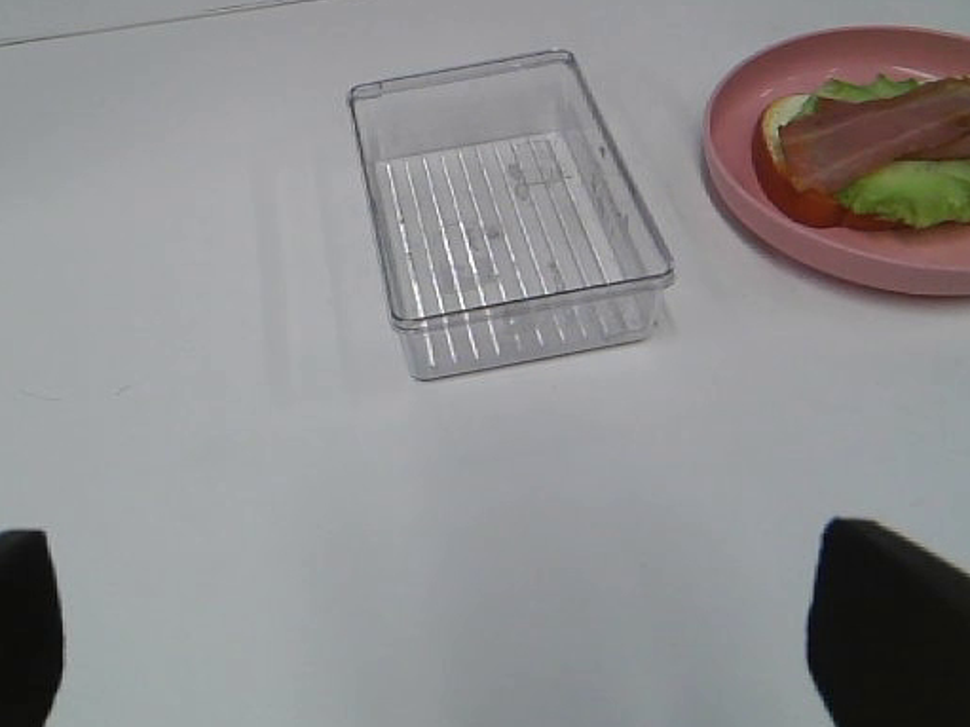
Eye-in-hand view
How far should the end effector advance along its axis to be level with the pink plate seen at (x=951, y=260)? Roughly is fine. About 35 cm, forward only.
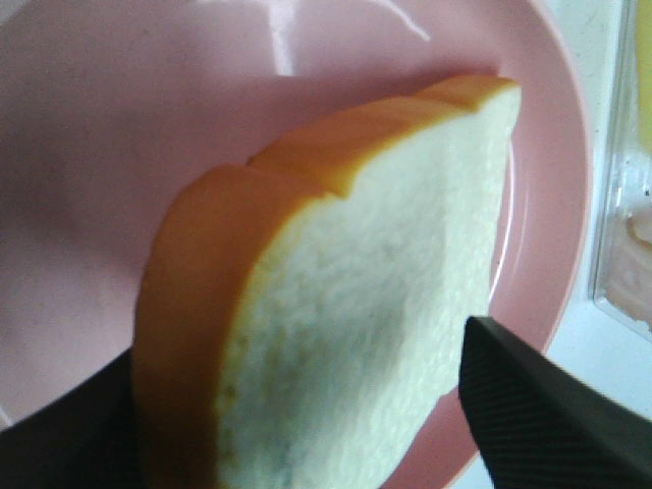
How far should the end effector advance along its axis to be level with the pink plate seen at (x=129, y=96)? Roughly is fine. About 2 cm, forward only.
